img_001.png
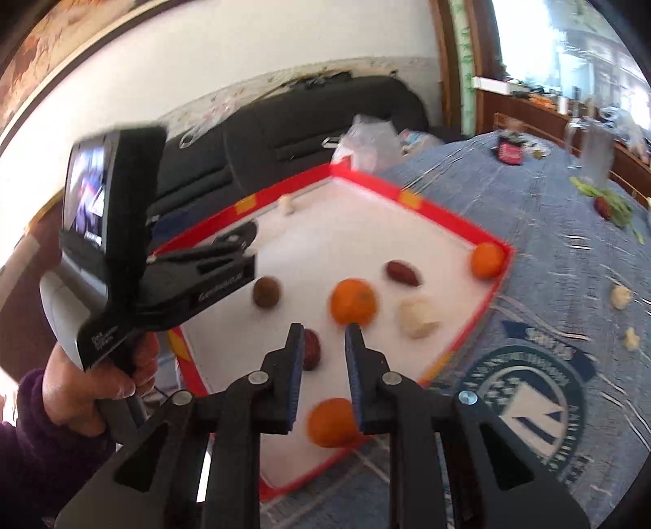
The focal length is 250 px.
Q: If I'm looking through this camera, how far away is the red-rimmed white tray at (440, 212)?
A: About 228 mm.
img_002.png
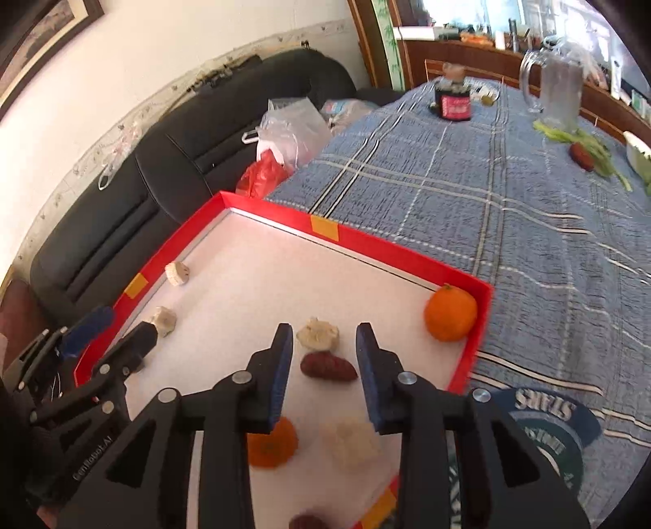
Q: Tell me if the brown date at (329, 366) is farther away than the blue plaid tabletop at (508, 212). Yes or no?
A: No.
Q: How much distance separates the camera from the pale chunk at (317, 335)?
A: About 143 mm.
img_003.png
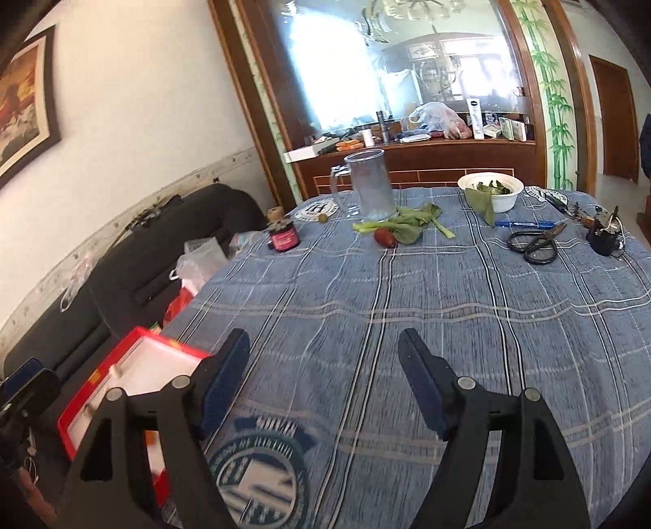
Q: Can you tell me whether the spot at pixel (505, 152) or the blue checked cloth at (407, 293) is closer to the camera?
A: The blue checked cloth at (407, 293).
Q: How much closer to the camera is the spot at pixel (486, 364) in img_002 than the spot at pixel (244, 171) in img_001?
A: 802 mm.
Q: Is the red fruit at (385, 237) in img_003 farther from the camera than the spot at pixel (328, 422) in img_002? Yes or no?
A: Yes.
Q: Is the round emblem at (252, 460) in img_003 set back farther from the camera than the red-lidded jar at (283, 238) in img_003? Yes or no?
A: No.
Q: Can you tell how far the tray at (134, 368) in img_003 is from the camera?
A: About 297 mm.
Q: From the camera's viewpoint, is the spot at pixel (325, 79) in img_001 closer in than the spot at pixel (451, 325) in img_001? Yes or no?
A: No.
